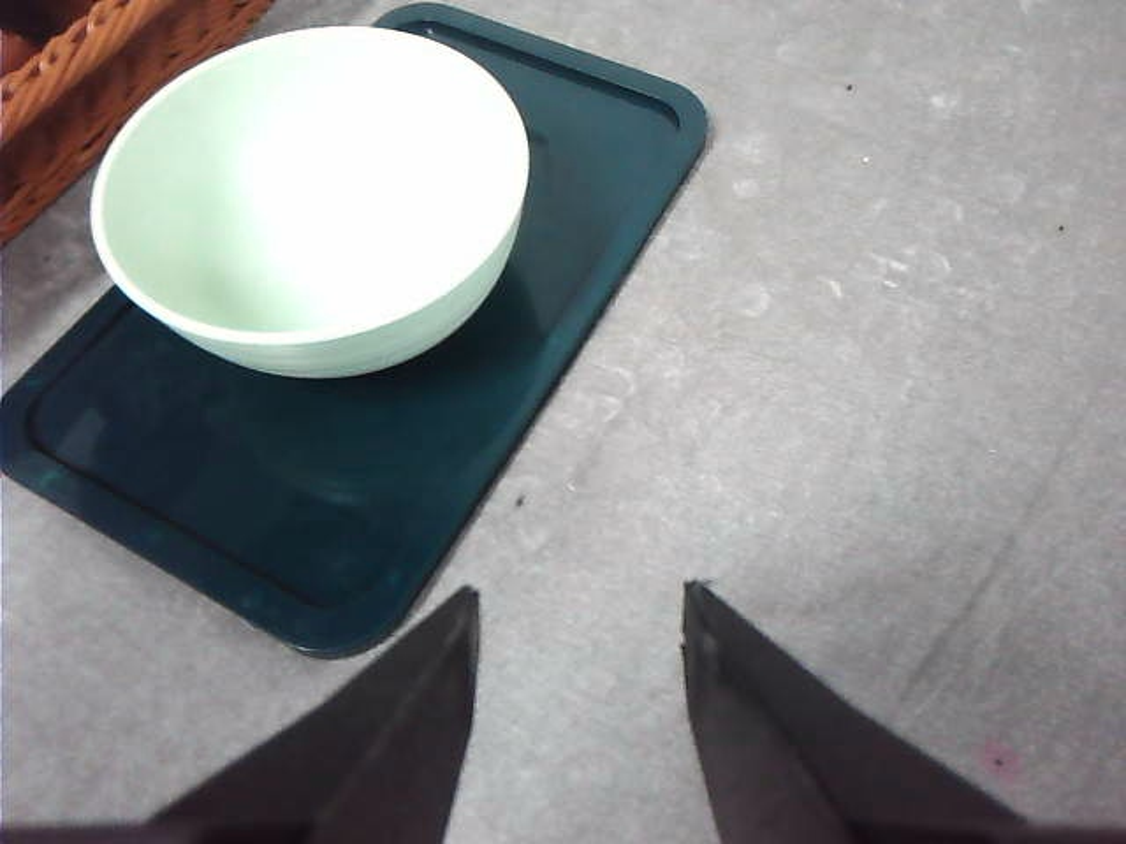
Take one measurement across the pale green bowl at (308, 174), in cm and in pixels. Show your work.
Physical size: about 12.6 cm
Edge pixels: (90, 202), (523, 202)
Size in the image = 523 - 90 = 433 px
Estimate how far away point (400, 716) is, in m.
0.085
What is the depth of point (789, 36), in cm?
36.5
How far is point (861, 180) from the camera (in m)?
0.324
